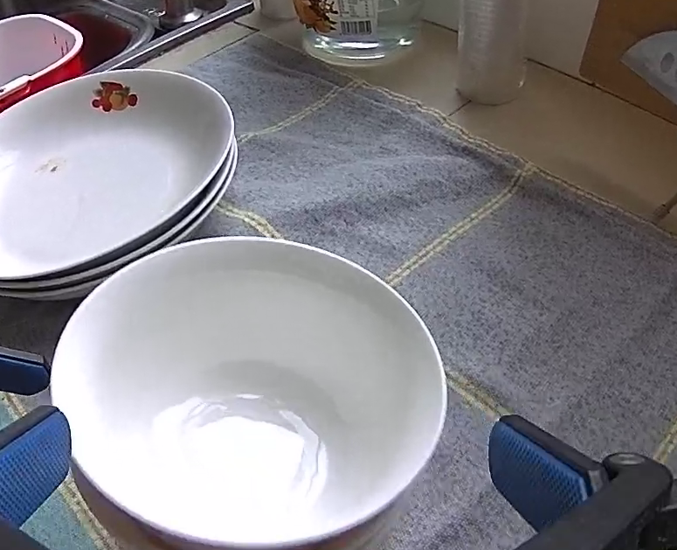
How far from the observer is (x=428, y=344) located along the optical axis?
0.191 meters

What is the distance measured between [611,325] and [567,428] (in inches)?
2.50

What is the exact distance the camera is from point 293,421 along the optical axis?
218 millimetres

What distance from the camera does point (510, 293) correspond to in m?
0.309

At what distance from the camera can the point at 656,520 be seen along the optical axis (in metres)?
0.080

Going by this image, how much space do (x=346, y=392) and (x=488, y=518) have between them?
8.0cm

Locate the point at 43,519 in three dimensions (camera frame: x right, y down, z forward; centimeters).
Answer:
(-12.0, 10.2, 23.4)

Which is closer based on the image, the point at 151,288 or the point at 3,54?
the point at 151,288

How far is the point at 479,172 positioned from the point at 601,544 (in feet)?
1.035

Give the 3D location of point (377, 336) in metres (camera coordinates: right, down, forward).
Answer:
(0.013, 0.019, 0.207)

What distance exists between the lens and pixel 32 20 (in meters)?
0.582

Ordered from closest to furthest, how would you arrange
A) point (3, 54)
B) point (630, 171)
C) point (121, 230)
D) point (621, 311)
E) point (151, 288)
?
point (151, 288) < point (621, 311) < point (121, 230) < point (630, 171) < point (3, 54)

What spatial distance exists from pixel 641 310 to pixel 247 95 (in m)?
0.295

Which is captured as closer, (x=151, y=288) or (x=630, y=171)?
(x=151, y=288)

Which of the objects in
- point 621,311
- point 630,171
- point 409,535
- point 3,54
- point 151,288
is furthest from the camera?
point 3,54

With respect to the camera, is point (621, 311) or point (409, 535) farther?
point (621, 311)

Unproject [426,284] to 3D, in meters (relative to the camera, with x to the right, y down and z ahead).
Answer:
(0.043, 0.005, 0.317)

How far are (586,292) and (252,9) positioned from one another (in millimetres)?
405

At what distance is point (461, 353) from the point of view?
287 millimetres

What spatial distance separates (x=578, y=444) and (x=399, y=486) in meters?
0.130

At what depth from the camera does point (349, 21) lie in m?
0.445

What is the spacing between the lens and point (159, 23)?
0.570m

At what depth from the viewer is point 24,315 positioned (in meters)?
0.308
